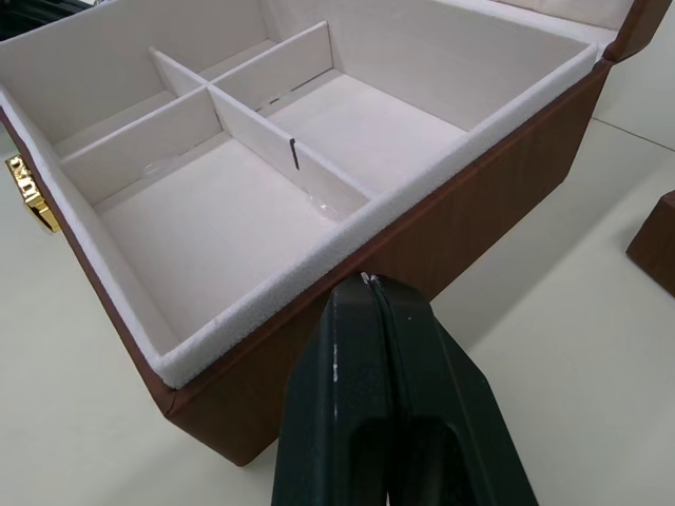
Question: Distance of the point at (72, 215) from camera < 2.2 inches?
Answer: no

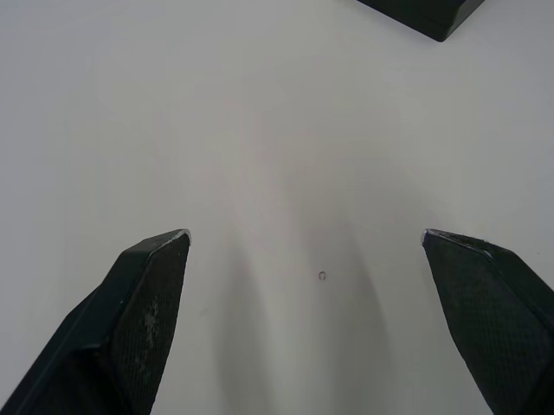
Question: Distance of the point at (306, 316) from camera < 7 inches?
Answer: yes

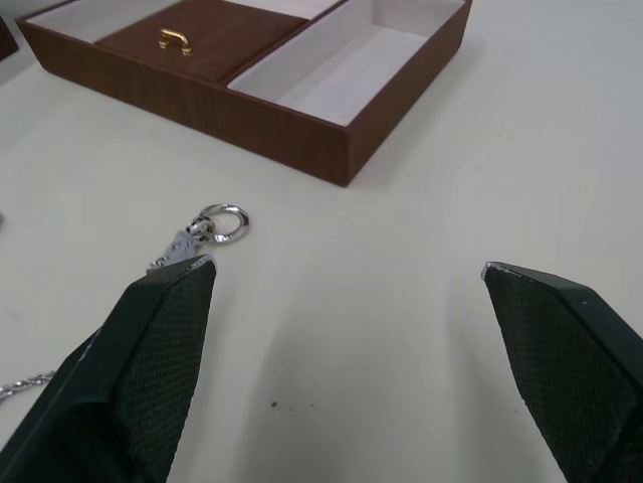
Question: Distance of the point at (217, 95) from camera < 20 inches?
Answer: yes

